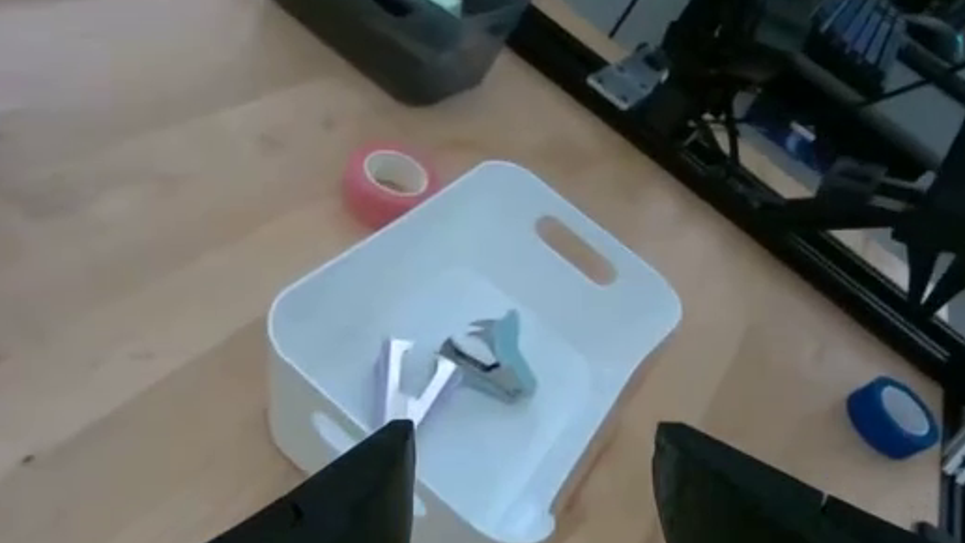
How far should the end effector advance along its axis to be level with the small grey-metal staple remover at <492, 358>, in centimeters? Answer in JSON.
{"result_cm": 21.6}
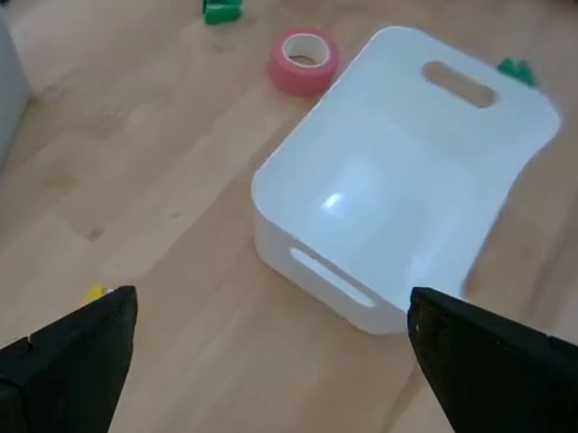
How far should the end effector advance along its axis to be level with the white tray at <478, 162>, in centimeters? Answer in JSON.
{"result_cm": 23.2}
